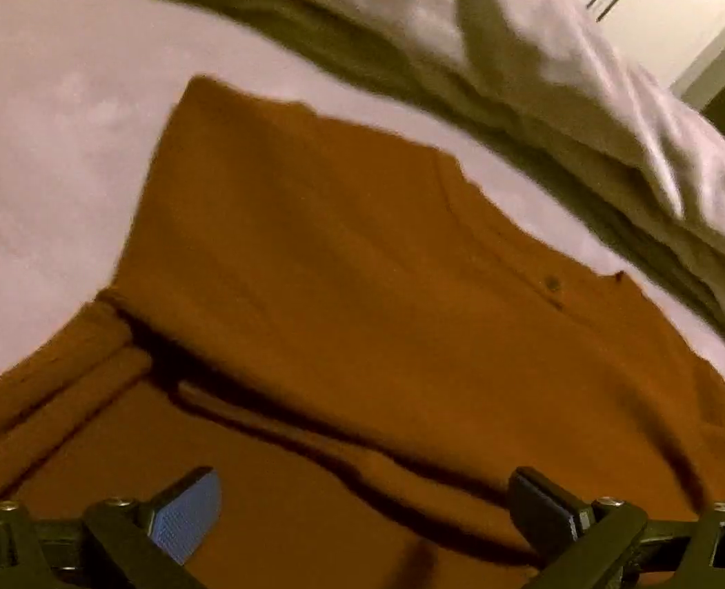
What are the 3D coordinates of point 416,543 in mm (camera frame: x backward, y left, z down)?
(-170, -20, 90)

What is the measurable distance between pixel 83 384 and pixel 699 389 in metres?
0.425

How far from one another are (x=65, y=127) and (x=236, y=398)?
177mm

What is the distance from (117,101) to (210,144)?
0.074 metres

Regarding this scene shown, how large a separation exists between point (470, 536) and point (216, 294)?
0.454ft

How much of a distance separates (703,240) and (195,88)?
18.89 inches

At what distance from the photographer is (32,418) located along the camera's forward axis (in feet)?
0.443

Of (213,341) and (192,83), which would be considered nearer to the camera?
(213,341)

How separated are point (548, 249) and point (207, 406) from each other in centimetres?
28.0

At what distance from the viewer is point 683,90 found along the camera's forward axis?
5.801 ft

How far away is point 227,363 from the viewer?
179mm

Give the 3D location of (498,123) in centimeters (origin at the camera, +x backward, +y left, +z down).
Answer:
(-46.6, -12.9, -16.7)

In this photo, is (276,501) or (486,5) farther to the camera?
(486,5)

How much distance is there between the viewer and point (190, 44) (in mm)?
340

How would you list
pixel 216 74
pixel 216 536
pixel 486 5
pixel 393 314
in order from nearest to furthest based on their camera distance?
1. pixel 216 536
2. pixel 393 314
3. pixel 216 74
4. pixel 486 5

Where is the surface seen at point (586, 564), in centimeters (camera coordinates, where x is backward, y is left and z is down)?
(-7.1, -3.7, 4.4)

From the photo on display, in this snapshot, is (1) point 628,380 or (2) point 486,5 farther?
(2) point 486,5

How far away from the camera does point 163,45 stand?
32.4 cm

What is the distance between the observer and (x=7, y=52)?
24.6 centimetres

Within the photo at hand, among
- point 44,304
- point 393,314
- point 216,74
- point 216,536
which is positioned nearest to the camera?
point 216,536

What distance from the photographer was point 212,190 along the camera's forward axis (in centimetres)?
23.3

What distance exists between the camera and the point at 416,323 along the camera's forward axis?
0.243m

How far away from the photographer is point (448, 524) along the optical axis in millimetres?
179
